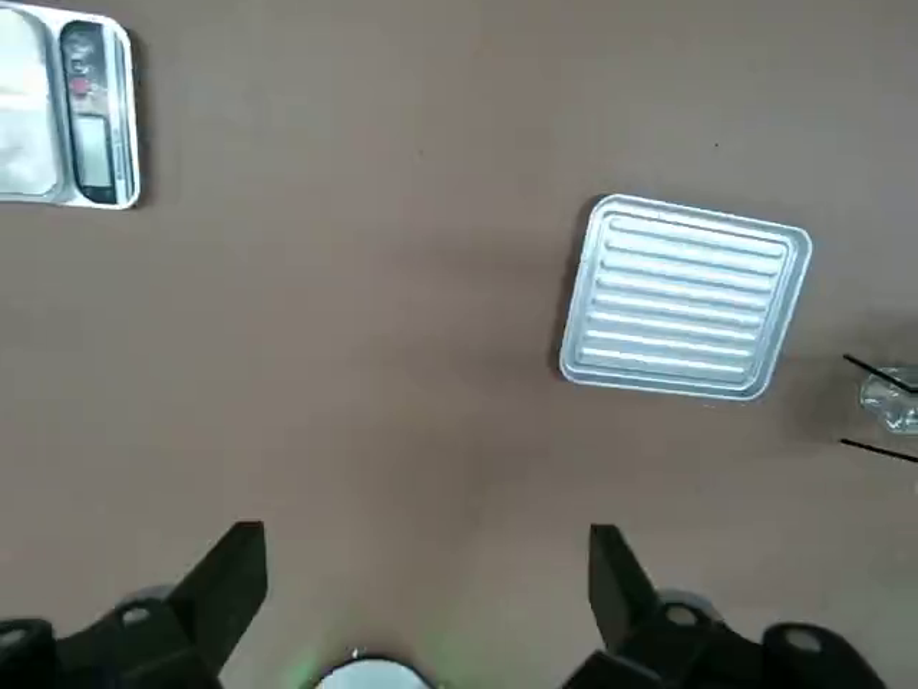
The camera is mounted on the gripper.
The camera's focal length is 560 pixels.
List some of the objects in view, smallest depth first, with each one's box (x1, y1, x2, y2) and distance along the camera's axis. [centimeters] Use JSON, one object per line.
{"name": "silver digital scale", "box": [0, 0, 141, 210], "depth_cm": 46.1}
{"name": "clear plastic tray", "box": [559, 195, 812, 400], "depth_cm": 59.8}

